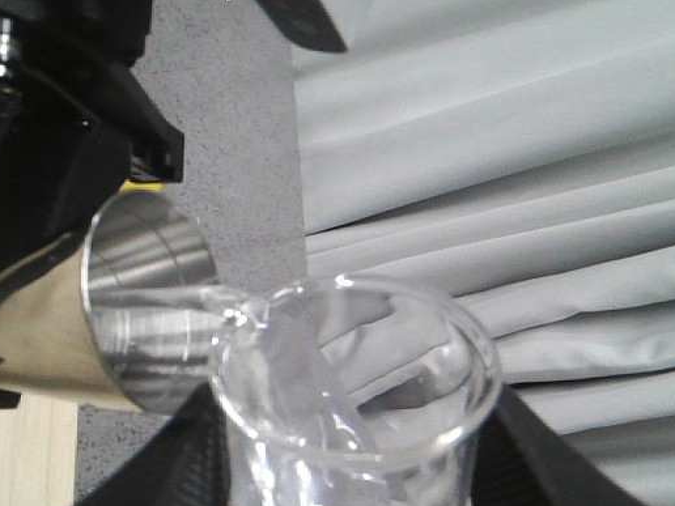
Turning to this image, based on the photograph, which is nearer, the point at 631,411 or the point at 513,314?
the point at 631,411

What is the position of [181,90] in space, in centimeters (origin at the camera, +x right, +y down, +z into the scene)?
(-12.1, -12.5, 50.3)

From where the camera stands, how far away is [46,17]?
5.30 inches

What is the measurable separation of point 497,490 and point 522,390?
0.470 meters

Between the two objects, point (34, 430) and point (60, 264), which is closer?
point (60, 264)

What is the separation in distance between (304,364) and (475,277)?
0.480m

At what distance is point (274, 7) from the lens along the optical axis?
15.8 cm

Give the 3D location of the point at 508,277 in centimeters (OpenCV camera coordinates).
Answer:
(15.7, 2.3, 58.6)

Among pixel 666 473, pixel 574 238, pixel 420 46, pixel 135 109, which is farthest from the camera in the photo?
pixel 420 46

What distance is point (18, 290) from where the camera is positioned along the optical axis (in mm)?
122

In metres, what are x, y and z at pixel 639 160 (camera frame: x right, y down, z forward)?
(0.283, -0.087, 0.596)

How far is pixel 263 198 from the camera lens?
1.966ft

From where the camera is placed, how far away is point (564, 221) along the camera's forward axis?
565mm

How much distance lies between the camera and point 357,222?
0.679m

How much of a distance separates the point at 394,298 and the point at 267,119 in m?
0.546

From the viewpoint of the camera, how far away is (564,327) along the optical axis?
21.10 inches

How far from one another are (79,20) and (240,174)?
1.412ft

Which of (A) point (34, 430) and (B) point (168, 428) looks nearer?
(B) point (168, 428)

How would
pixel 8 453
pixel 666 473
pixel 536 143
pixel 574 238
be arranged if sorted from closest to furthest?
1. pixel 8 453
2. pixel 666 473
3. pixel 574 238
4. pixel 536 143

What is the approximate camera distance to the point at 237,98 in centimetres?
59.1

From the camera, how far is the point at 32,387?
0.419 feet

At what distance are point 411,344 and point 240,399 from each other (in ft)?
0.118

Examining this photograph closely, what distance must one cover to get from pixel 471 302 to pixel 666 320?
6.33 inches
